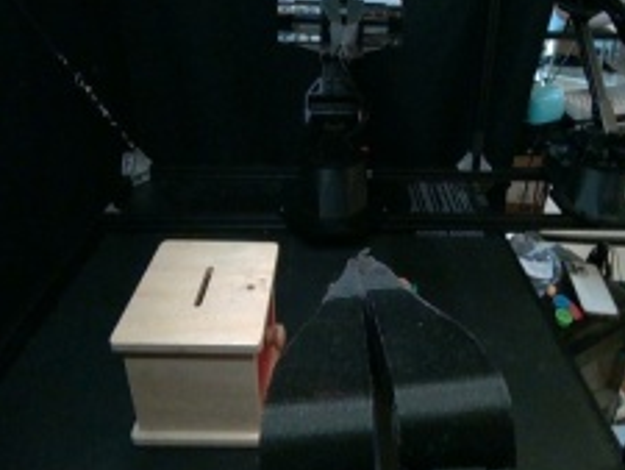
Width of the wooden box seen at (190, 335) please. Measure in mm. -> 142
